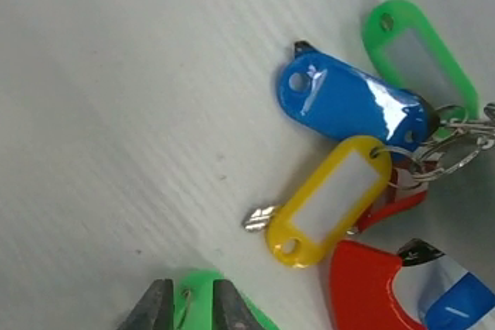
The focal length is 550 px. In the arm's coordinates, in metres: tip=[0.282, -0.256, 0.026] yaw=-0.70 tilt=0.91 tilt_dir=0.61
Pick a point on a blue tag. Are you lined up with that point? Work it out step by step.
Blue tag: at (326, 93)
Spot straight below the gripper: (183, 287)
Error right in the image ≈ 0.047 m
Error up in the image ≈ 0.058 m
Image right, in the arm's axes = (cos(yaw), sin(yaw)) = (cos(-0.70), sin(-0.70)) = (0.765, -0.644)
Image up, in the arm's axes = (-sin(yaw), cos(yaw)) = (0.644, 0.765)
Move = error right × image right + error up × image up = 0.047 × (0.765, -0.644) + 0.058 × (0.644, 0.765) = (0.073, 0.014) m
Goal = tip + move = (0.282, -0.256) + (0.073, 0.014) = (0.355, -0.242) m
Distance to move = √(0.073² + 0.014²) = 0.074 m
Lined up (within 0.02 m)? 0.074 ≥ 0.02, so no
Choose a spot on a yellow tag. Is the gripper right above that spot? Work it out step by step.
Yellow tag: at (349, 181)
Spot straight below the gripper: (183, 287)
Error right in the image ≈ 0.054 m
Error up in the image ≈ 0.031 m
Image right, in the arm's axes = (cos(yaw), sin(yaw)) = (cos(-0.70), sin(-0.70)) = (0.765, -0.644)
Image up, in the arm's axes = (-sin(yaw), cos(yaw)) = (0.644, 0.765)
Move = error right × image right + error up × image up = 0.054 × (0.765, -0.644) + 0.031 × (0.644, 0.765) = (0.061, -0.011) m
Goal = tip + move = (0.282, -0.256) + (0.061, -0.011) = (0.343, -0.267) m
Distance to move = √(0.061² + (-0.011)²) = 0.062 m
Lined up (within 0.02 m)? 0.062 ≥ 0.02, so no
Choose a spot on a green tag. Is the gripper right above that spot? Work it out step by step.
Green tag: at (408, 54)
Spot straight below the gripper: (183, 287)
Error right in the image ≈ 0.076 m
Error up in the image ≈ 0.072 m
Image right, in the arm's axes = (cos(yaw), sin(yaw)) = (cos(-0.70), sin(-0.70)) = (0.765, -0.644)
Image up, in the arm's axes = (-sin(yaw), cos(yaw)) = (0.644, 0.765)
Move = error right × image right + error up × image up = 0.076 × (0.765, -0.644) + 0.072 × (0.644, 0.765) = (0.105, 0.006) m
Goal = tip + move = (0.282, -0.256) + (0.105, 0.006) = (0.387, -0.250) m
Distance to move = √(0.105² + 0.006²) = 0.105 m
Lined up (within 0.02 m)? 0.105 ≥ 0.02, so no
